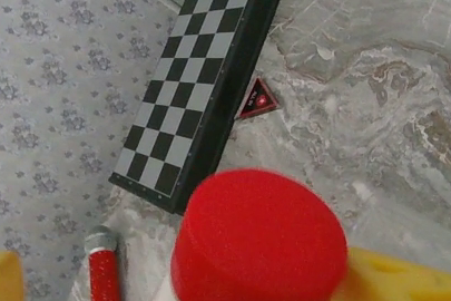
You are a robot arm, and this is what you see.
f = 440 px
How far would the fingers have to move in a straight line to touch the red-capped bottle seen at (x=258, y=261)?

about 2.5 cm

